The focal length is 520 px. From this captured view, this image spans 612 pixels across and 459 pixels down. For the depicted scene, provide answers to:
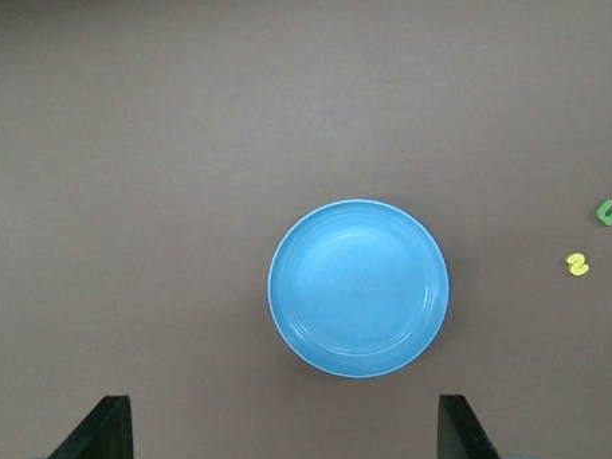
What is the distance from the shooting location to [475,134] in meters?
0.572

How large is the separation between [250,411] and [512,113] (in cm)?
45.3

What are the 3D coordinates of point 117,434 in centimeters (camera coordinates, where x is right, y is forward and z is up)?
(-5.1, 14.3, -5.5)

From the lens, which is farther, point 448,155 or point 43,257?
point 43,257

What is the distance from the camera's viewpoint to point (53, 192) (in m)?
0.608

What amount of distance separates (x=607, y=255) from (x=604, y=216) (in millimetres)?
45

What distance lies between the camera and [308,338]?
0.593 meters

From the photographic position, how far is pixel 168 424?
24.54 inches

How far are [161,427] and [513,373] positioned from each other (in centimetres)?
41.4

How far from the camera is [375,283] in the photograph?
58.7cm

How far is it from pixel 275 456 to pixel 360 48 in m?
0.480

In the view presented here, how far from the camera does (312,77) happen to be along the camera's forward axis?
0.578 m

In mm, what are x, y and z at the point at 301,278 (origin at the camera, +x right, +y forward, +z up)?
(-5, 591, -55)

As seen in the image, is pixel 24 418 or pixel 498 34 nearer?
pixel 498 34

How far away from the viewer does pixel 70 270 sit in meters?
0.615

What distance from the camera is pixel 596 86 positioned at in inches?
22.02

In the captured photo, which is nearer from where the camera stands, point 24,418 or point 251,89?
point 251,89
